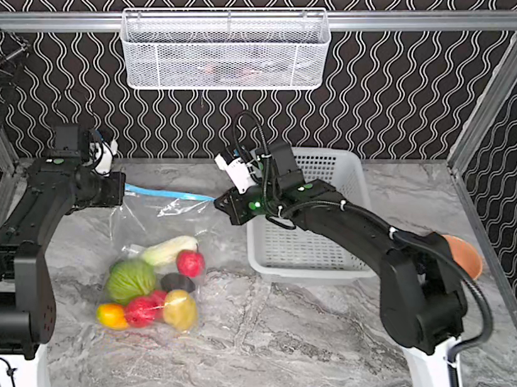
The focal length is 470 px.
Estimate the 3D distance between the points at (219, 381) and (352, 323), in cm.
29.6
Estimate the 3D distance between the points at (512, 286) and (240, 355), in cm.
64.6
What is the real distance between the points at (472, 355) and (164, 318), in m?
0.596
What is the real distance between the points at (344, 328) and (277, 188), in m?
0.348
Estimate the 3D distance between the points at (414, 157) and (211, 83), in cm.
64.2
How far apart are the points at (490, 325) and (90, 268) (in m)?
0.774
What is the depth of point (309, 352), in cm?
91.2
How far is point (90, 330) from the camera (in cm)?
93.9
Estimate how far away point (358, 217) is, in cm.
66.7
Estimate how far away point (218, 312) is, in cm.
96.4
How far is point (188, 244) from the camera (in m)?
0.983
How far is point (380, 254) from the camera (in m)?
0.606
